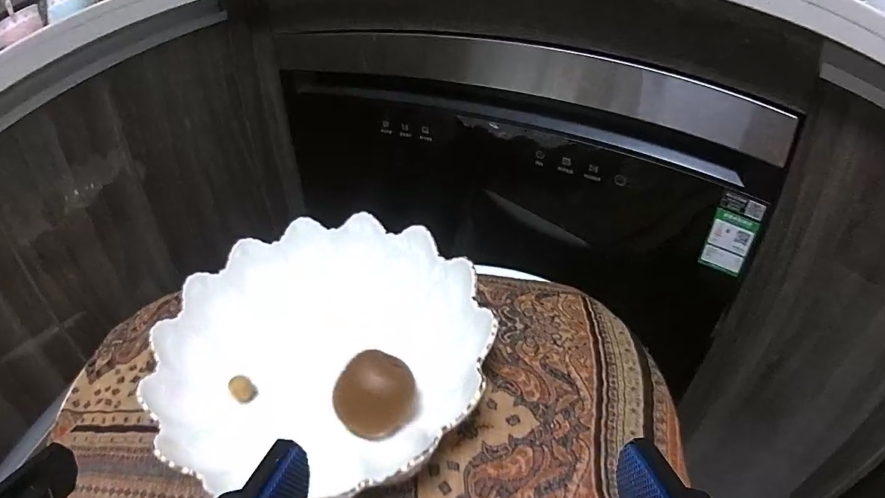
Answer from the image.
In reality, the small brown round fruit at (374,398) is 6.4 cm wide.
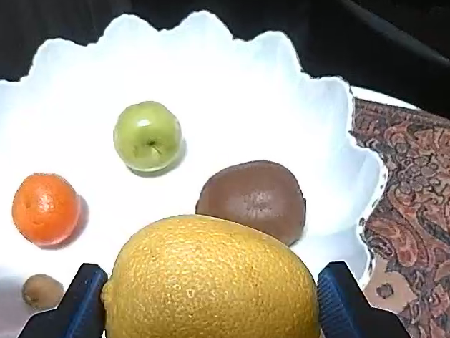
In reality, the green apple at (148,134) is 4.5 cm wide.
